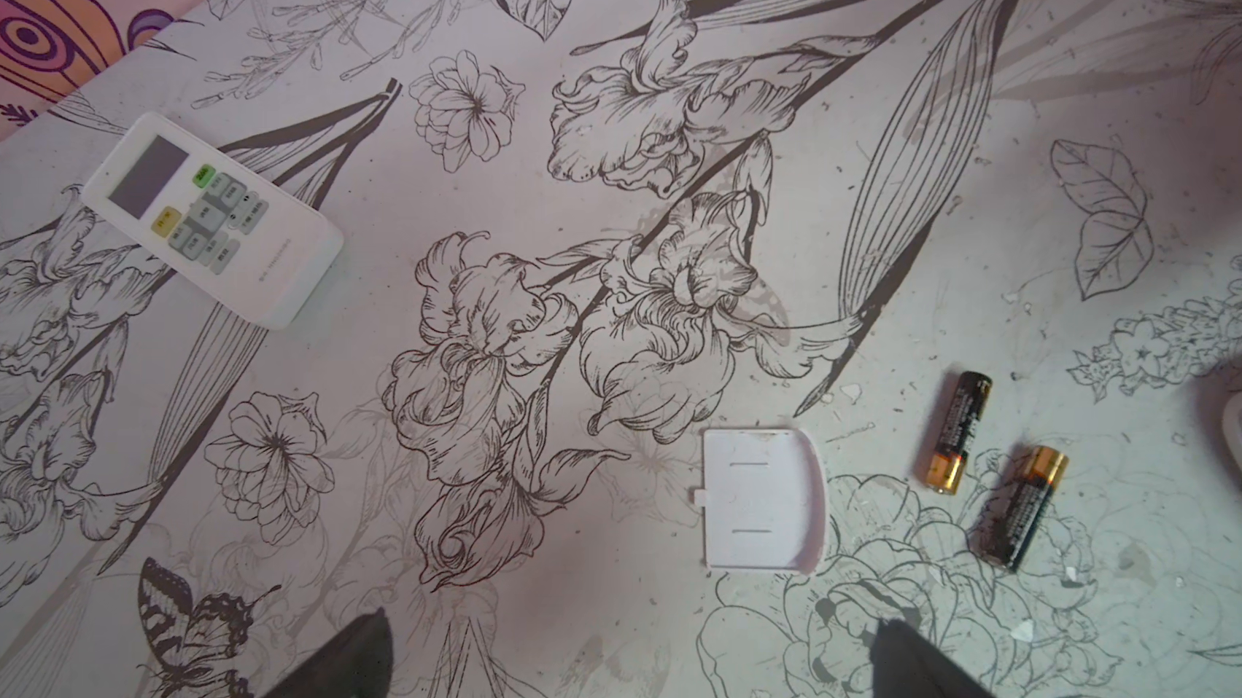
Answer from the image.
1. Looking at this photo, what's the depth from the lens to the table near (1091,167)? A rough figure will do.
0.20 metres.
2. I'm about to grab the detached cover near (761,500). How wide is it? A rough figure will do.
Close to 0.05 metres.
